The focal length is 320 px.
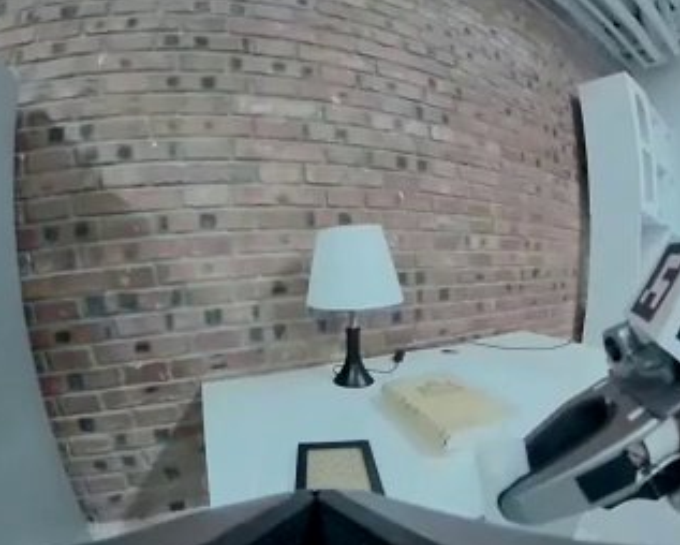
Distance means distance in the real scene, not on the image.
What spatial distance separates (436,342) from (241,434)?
0.736 metres

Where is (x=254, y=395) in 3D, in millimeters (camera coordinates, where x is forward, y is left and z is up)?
(652, 185, -267)

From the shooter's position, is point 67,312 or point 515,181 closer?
point 67,312

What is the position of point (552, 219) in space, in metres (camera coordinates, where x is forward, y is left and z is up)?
(1.314, -0.922, 0.249)

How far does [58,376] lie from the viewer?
0.565 meters

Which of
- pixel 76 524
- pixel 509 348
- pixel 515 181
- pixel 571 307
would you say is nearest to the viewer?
pixel 76 524

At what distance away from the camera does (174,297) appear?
69.3cm

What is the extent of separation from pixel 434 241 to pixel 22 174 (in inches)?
43.91

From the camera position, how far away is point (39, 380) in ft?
1.779

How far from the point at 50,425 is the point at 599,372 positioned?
1.428 m

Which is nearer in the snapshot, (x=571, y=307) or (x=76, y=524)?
(x=76, y=524)

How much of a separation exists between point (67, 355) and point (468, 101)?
1.419 metres

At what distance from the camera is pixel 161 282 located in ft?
2.229

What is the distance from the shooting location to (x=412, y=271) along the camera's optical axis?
3.232 ft

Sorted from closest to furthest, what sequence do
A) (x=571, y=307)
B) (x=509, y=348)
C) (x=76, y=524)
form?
1. (x=76, y=524)
2. (x=509, y=348)
3. (x=571, y=307)

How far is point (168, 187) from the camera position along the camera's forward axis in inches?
26.91

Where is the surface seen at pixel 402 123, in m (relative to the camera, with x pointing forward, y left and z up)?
(0.954, -0.189, 0.450)

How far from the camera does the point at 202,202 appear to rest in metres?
0.719

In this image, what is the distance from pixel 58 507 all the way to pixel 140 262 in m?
0.584

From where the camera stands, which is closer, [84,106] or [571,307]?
[84,106]

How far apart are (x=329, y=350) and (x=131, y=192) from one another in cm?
63.8

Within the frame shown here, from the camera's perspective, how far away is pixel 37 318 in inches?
21.57

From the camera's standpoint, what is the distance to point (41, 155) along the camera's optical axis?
551mm
